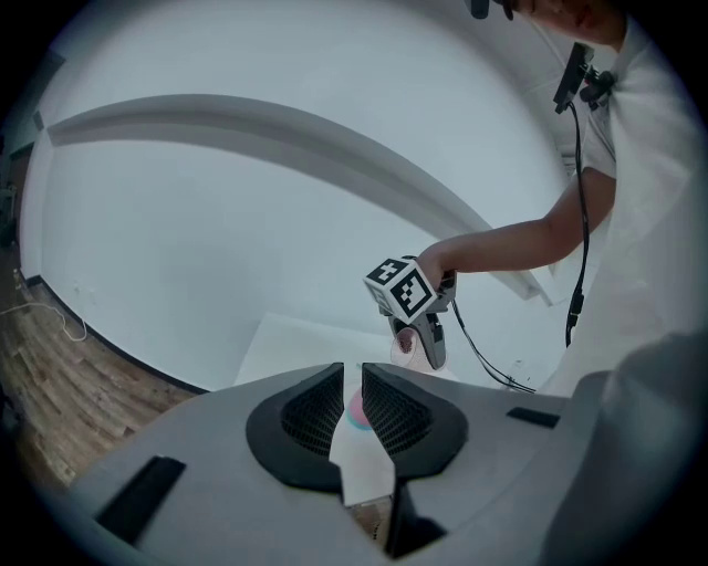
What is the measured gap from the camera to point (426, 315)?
0.792 ft

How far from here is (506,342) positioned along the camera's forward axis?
4.359ft

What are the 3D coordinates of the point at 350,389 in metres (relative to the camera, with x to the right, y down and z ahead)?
(-0.015, 0.283, 0.400)

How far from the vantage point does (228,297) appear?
0.622 metres

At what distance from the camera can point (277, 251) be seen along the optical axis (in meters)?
0.632

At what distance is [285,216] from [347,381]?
2.058 ft

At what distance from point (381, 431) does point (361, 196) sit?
2.432 ft

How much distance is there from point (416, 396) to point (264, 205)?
0.734 metres

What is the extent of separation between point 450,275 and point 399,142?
555 millimetres

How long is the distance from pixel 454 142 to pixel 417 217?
1.285 ft

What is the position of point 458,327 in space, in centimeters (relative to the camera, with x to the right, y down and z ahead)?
(70.9, 30.7, 102.7)

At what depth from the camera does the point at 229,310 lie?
63.4 cm

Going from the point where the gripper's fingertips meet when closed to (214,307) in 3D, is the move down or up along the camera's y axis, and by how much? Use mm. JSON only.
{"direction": "down", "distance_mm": 57}

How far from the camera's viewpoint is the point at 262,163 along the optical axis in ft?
1.737

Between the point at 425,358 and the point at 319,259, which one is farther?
the point at 319,259

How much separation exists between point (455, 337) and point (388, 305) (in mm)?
1100

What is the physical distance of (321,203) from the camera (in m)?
0.631

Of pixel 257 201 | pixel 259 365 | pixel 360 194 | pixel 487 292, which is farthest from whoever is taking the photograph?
pixel 487 292

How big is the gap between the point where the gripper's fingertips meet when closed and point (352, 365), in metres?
0.451

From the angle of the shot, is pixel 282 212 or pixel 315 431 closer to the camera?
pixel 315 431

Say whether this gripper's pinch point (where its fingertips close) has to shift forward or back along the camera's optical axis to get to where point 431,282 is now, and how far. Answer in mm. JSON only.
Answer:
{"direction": "forward", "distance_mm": 136}

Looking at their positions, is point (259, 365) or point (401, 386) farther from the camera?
point (259, 365)

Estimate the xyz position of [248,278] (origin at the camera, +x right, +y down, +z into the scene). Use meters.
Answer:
(-0.446, -0.022, 0.626)

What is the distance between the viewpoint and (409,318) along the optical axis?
21.9 cm

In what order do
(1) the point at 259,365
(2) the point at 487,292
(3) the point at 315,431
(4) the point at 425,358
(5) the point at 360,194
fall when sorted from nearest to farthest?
(3) the point at 315,431 < (4) the point at 425,358 < (1) the point at 259,365 < (5) the point at 360,194 < (2) the point at 487,292

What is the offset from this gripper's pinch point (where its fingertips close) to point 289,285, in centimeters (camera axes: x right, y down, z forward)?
(-28.8, -4.3, 56.8)

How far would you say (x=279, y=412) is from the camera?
52mm
